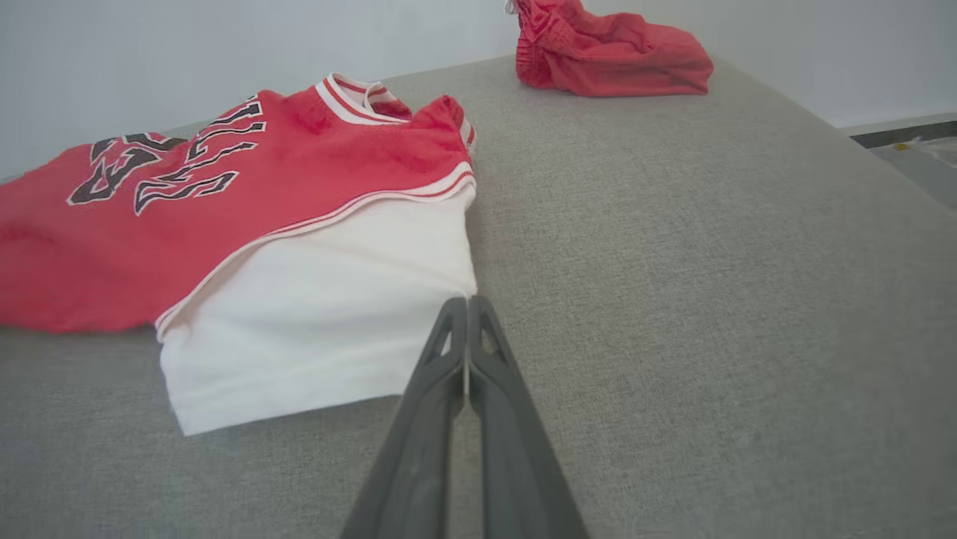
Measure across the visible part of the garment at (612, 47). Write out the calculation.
Actual span: about 14.2 cm
Endpoints: (517, 47), (702, 47)
Apparent span = 702 - 517 = 185 px
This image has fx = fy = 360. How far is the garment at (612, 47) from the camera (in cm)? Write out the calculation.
Distance = focal length * actual span / apparent span = 360 * 14.2 / 185 = 27.6 cm
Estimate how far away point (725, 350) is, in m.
0.147
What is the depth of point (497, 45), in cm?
54.1
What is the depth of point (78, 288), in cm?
19.4
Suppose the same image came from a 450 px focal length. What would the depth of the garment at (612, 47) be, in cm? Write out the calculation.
Distance = focal length * actual span / apparent span = 450 * 14.2 / 185 = 34.5 cm
